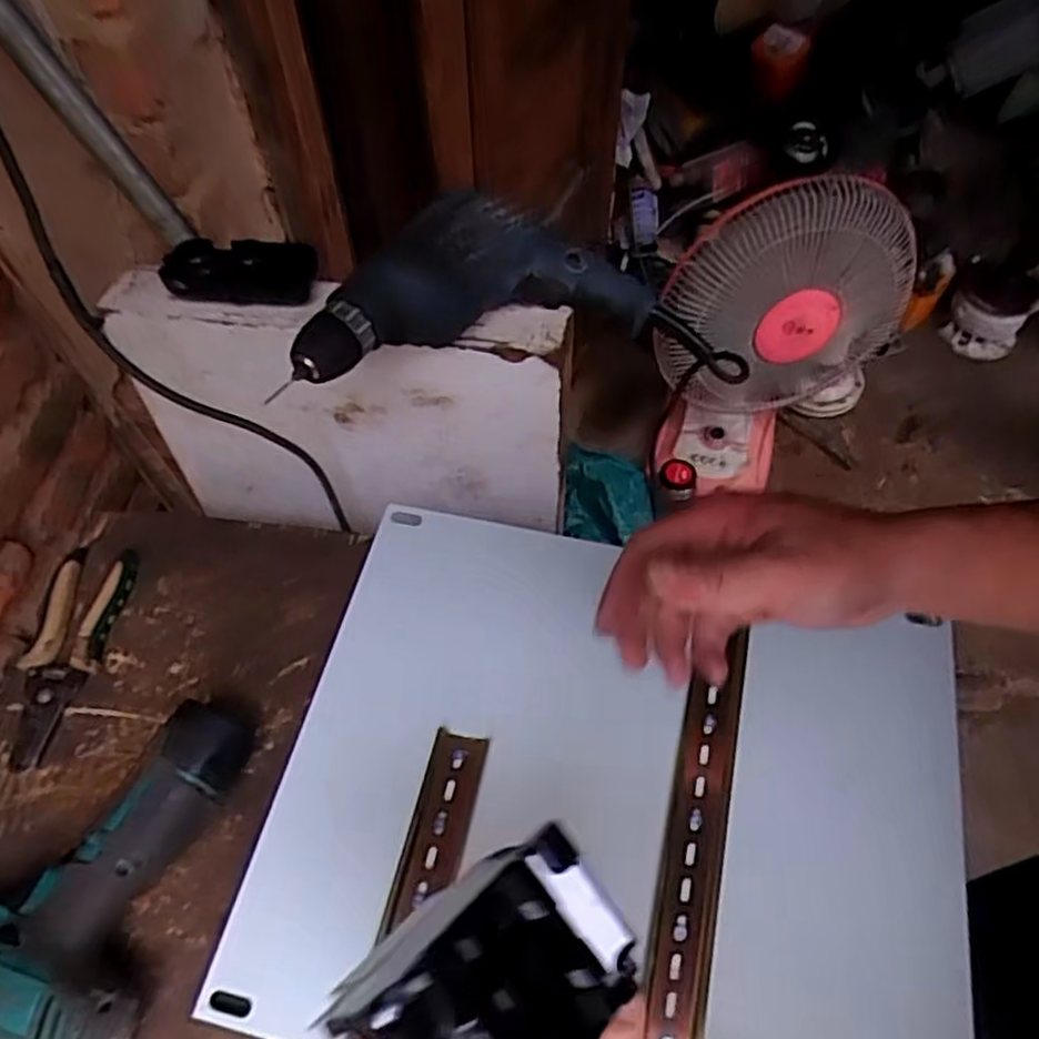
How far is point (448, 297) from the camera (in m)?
0.507
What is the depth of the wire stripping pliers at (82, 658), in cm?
55.3
